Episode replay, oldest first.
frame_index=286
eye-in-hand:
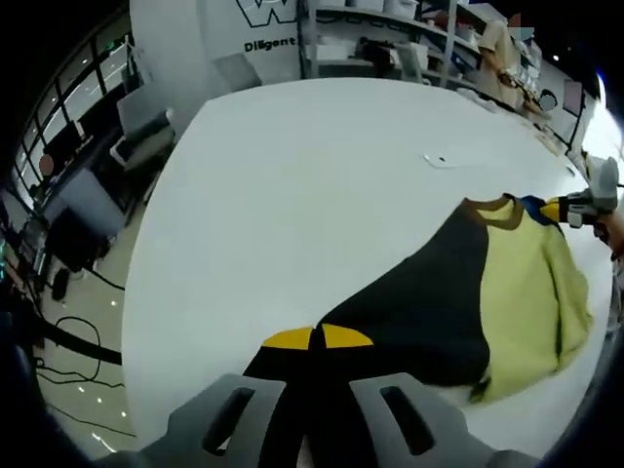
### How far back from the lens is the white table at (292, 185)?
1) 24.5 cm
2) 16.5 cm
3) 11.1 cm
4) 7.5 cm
1

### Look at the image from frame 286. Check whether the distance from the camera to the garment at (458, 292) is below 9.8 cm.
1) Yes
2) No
2

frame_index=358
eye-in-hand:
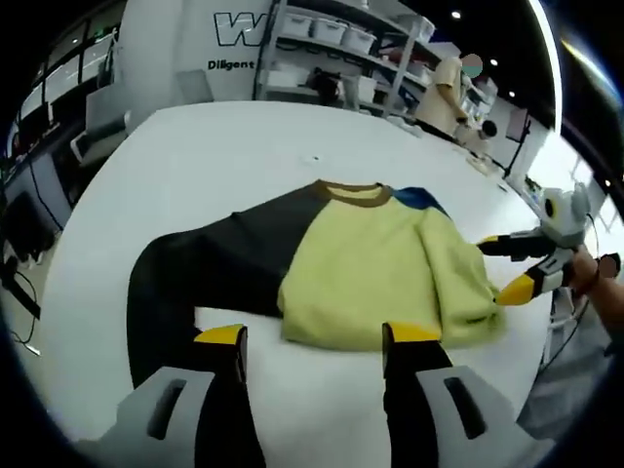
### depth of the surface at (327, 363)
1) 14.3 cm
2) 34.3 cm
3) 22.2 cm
1

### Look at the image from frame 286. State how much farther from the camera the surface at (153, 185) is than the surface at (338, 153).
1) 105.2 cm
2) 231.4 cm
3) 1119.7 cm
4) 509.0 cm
1

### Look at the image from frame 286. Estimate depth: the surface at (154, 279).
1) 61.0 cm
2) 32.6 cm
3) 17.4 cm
3

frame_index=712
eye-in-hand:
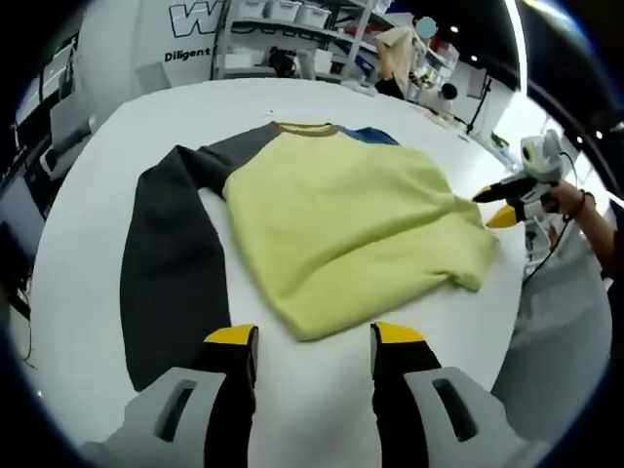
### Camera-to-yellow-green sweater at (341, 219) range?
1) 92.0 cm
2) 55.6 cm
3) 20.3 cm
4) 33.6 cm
3

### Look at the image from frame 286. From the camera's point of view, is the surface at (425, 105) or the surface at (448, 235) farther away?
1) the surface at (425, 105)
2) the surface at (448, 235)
1

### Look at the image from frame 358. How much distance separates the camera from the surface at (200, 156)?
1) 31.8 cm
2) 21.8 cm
1

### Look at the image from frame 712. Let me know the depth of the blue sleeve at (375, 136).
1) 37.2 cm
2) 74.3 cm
1

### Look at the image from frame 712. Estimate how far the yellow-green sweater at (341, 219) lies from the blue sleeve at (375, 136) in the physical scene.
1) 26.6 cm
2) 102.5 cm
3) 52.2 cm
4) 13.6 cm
1

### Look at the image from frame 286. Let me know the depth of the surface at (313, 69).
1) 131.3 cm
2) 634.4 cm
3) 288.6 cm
1

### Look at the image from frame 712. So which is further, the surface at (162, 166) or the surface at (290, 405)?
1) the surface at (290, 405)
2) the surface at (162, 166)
2

